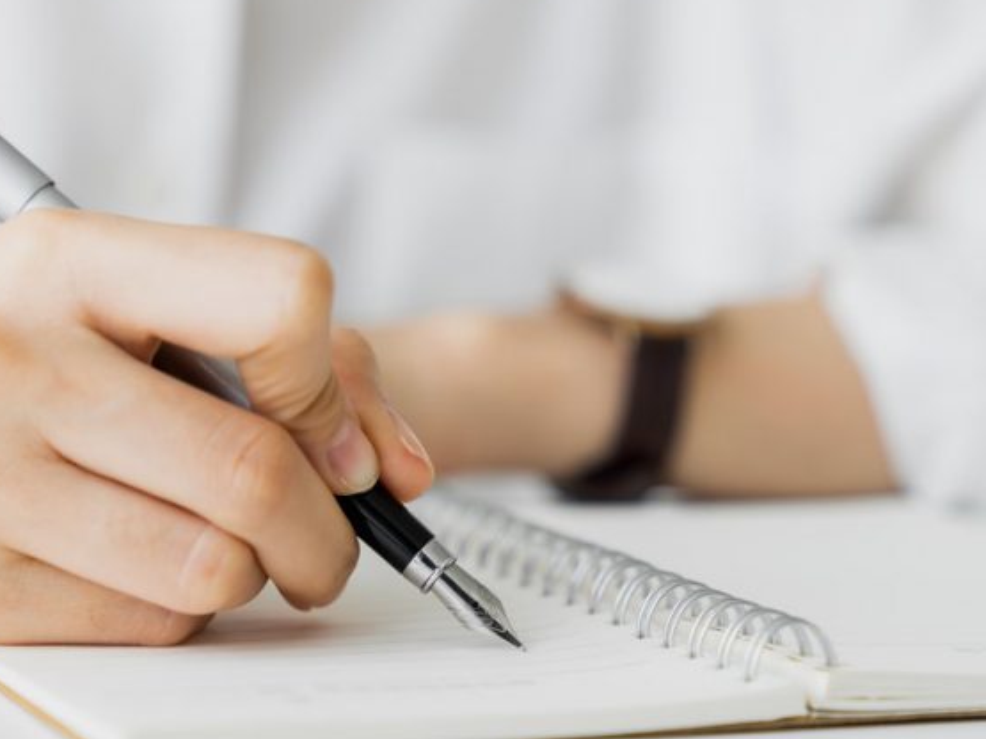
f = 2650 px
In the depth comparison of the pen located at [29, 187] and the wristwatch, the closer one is the pen.
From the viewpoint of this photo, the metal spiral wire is 0.38 meters away.
